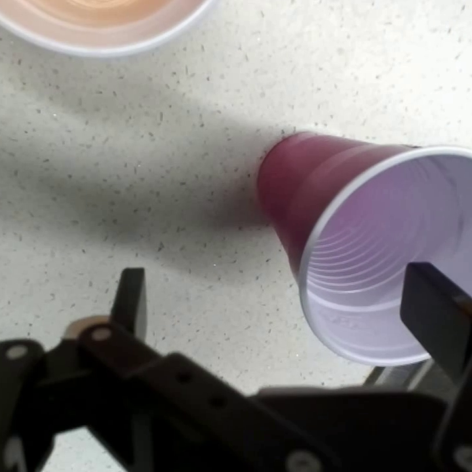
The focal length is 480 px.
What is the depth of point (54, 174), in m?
0.27
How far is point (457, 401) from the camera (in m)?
0.09
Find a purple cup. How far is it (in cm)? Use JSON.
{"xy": [373, 207], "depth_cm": 26.5}
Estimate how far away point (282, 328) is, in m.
0.33
